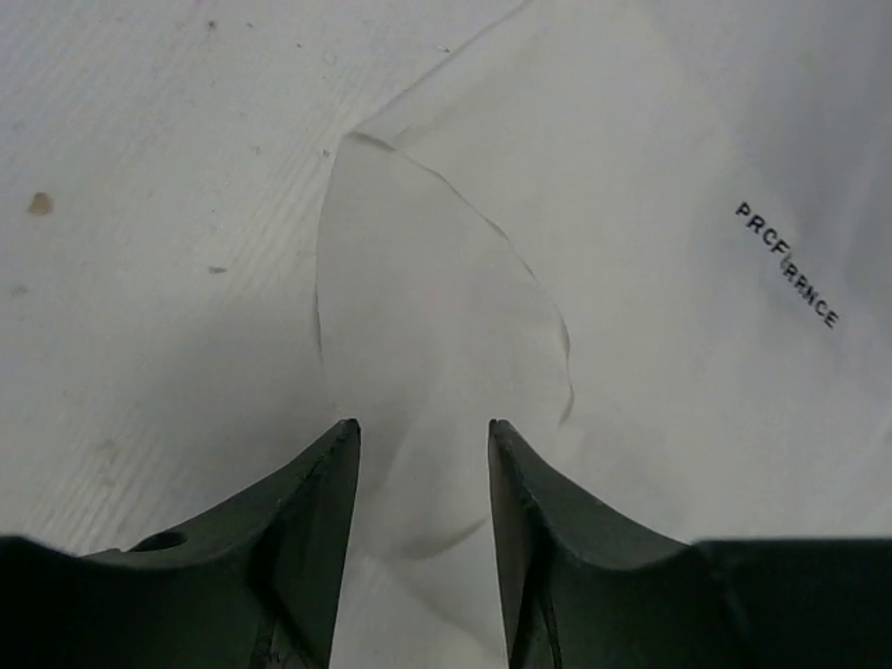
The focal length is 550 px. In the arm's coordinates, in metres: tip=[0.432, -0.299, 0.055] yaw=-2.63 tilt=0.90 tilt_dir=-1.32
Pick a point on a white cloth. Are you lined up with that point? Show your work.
White cloth: pixel (608, 237)
Going straight down, the gripper lands at: (396, 414)
Gap right in the picture ~ 0.082 m
Gap up in the picture ~ 0.065 m
Picture right, in the arm's axes = (cos(yaw), sin(yaw)) = (cos(-2.63), sin(-2.63)) = (-0.872, -0.490)
Picture up, in the arm's axes = (-sin(yaw), cos(yaw)) = (0.490, -0.872)
Move = gap right * picture right + gap up * picture up = 0.082 * (-0.872, -0.490) + 0.065 * (0.490, -0.872) = (-0.040, -0.097) m
Goal = tip + move = (0.432, -0.299) + (-0.040, -0.097) = (0.392, -0.396) m
Distance to move = sqrt((-0.040)**2 + (-0.097)**2) = 0.105 m
Lined up (within 0.02 m)? 0.105 >= 0.02, so no
